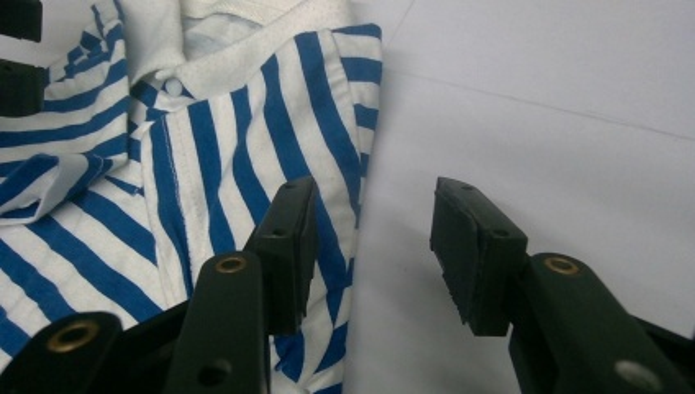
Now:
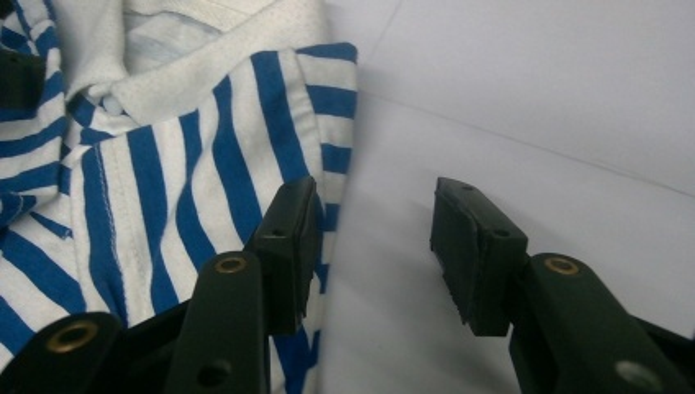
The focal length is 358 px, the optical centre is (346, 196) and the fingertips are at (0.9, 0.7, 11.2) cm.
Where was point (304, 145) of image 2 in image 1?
[339, 107]
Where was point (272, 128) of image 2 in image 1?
[313, 93]
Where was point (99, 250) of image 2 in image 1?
[165, 199]
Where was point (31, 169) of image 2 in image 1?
[104, 142]
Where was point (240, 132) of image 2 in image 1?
[286, 96]
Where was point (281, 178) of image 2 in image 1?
[320, 134]
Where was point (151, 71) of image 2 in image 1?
[208, 55]
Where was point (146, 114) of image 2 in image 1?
[204, 90]
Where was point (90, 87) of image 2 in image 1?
[157, 72]
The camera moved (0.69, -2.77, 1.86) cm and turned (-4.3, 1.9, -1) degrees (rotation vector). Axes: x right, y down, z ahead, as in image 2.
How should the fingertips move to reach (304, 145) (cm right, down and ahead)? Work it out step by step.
Same point in image 1: (339, 107)
Lens distortion: small
Without the rotation = (339, 107) rotated by (4.3, -1.9, 1) degrees = (329, 78)
Shift in y = 78 − 145 = -67 px
Pixels from centre = 78 − 196 = -118 px
Depth = (focal length × move down − pixels from centre × move ahead) ÷ shift = (358 × (-2.77) − (-118) × 1.86) ÷ (-67) = (-991.66 − (-219.48)) ÷ (-67) = -772.18 ÷ (-67) = 11.5 cm
Right of the camera = (x − centre x) × depth ÷ focal length = (304 − 346) × 11.5 ÷ 358 = -1.3 cm
Down from the camera = (y − centre y) × depth ÷ focal length = (145 − 196) × 11.5 ÷ 358 = -1.6 cm
From the fingertips = (right, down, depth) − fingertips = (-1.3, -1.6, 11.5) − (0.9, 0.7, 11.2) = (-2.2, -2.3, 0.3) cm
Between the fingers? no
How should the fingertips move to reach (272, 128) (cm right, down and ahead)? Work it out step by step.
Same point in image 1: (313, 93)
Lens distortion: small
Without the rotation = (313, 93) rotated by (4.3, -1.9, 1) degrees = (302, 62)
Shift in y = 62 − 128 = -66 px
Pixels from centre = 62 − 196 = -134 px
Depth = (focal length × move down − pixels from centre × move ahead) ÷ shift = (358 × (-2.77) − (-134) × 1.86) ÷ (-66) = (-991.66 − (-249.24)) ÷ (-66) = -742.42 ÷ (-66) = 11.2 cm
Right of the camera = (x − centre x) × depth ÷ focal length = (272 − 346) × 11.2 ÷ 358 = -2.3 cm
Down from the camera = (y − centre y) × depth ÷ focal length = (128 − 196) × 11.2 ÷ 358 = -2.1 cm
From the fingertips = (right, down, depth) − fingertips = (-2.3, -2.1, 11.2) − (0.9, 0.7, 11.2) = (-3.2, -2.8, 0.0) cm
Between the fingers? no
